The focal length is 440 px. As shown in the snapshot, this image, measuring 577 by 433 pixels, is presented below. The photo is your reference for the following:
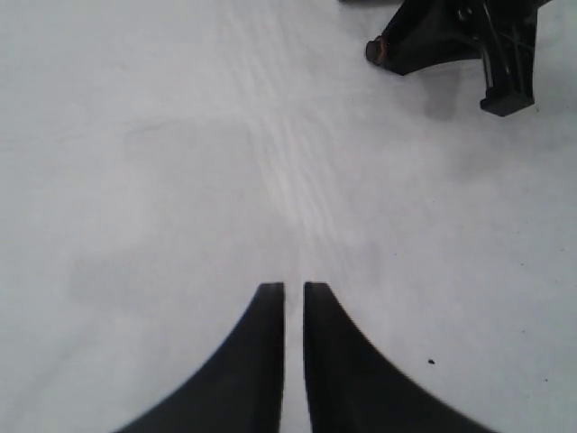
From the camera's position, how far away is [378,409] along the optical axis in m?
0.06

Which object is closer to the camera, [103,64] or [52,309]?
[52,309]

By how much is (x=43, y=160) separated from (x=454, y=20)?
0.25 meters

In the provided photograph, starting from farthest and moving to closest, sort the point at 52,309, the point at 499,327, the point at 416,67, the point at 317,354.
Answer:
the point at 416,67 > the point at 499,327 > the point at 52,309 > the point at 317,354

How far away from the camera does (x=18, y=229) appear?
246 mm

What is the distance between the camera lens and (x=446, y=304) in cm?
27.5

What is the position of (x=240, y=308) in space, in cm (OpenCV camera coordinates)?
(-2.8, 6.3, 25.3)

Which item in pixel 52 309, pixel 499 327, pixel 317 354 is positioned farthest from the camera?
pixel 499 327

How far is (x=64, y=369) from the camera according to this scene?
228mm

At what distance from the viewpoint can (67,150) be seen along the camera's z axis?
0.27 meters

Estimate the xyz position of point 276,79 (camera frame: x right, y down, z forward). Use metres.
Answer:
(-0.009, -0.081, 0.309)

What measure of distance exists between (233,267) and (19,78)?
176mm

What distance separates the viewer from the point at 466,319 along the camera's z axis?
0.897ft

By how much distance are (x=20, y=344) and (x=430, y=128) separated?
0.28m

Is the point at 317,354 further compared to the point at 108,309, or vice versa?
the point at 108,309

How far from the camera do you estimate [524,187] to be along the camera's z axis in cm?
31.4

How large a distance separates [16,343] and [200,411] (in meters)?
0.21

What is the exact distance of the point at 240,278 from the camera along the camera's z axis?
0.26m

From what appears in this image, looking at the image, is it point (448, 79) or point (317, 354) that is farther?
point (448, 79)

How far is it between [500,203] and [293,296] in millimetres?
159

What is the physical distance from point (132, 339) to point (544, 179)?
0.29 meters

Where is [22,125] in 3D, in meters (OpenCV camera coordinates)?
(-0.158, -0.042, 0.266)

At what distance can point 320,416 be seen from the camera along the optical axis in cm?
8.3
